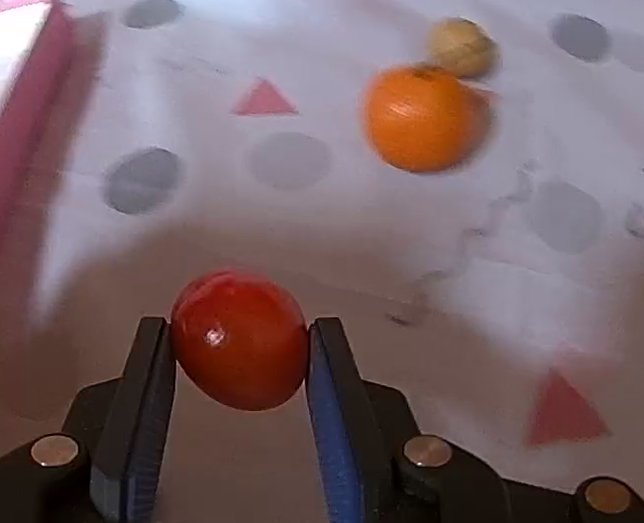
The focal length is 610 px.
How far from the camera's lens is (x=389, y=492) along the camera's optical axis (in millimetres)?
80

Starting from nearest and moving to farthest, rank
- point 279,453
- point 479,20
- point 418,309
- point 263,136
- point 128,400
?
point 128,400, point 279,453, point 418,309, point 263,136, point 479,20

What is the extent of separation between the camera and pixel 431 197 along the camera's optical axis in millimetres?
213

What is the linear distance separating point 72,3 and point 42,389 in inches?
9.21

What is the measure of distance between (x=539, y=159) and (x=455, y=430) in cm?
11.1

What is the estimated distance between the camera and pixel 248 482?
15.6cm

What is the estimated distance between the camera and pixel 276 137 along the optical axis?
23.3 centimetres

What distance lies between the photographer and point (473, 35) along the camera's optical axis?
0.784ft

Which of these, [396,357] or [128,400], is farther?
[396,357]

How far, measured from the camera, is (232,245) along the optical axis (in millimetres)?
203

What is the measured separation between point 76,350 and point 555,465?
0.146 m

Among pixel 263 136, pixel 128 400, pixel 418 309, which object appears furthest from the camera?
pixel 263 136

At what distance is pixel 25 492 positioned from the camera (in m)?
0.069

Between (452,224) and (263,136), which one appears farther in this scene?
(263,136)

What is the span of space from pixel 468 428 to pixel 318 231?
0.083m

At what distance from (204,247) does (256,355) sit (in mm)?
95

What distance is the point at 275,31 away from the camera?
0.271 metres

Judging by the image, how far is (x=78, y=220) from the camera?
0.209 metres

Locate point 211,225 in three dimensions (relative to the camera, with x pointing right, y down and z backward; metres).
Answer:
(-0.038, -0.012, -0.208)

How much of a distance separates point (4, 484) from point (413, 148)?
168 mm

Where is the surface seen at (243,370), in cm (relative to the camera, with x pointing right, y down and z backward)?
(-1.4, 2.1, -11.3)

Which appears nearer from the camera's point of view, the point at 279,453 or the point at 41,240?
the point at 279,453

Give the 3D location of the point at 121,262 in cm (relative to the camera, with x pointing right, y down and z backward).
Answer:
(-6.7, 0.1, -19.9)
